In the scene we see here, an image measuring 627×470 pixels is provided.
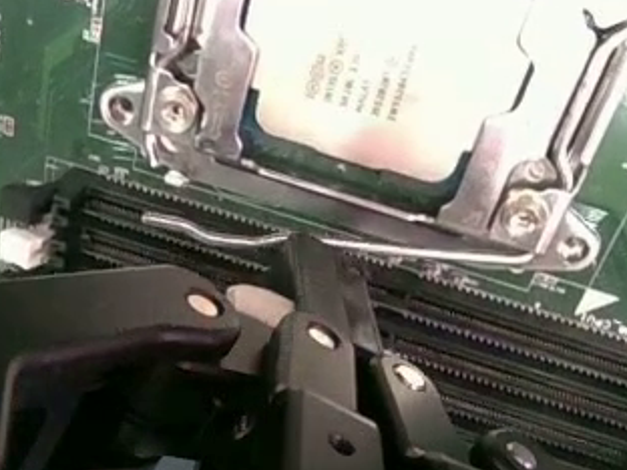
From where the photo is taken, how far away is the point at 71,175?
0.557 ft

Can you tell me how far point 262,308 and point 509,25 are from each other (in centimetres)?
6.4

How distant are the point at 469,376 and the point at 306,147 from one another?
0.207ft

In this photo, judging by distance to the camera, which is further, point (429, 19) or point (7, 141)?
point (7, 141)

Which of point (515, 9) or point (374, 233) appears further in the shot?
point (374, 233)

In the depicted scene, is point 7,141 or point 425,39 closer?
point 425,39

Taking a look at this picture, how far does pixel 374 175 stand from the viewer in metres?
0.158

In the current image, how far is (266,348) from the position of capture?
11.6cm

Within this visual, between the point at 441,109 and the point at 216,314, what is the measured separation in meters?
0.063

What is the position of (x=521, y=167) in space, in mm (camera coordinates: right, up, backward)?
(38, 12, -152)

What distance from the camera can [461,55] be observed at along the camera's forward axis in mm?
144

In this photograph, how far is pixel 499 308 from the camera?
0.170 m

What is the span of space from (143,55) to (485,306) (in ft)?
0.285

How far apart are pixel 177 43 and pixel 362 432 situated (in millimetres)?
89

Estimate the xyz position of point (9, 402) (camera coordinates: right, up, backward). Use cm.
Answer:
(-3.0, -1.6, -7.4)

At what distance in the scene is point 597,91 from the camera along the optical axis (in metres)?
0.146

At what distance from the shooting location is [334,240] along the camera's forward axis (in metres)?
0.169

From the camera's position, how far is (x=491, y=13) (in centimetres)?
14.1

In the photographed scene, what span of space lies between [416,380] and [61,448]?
0.057m

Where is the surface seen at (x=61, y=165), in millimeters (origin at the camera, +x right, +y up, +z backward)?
(-55, 15, -174)

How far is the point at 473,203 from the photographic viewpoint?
0.509 feet
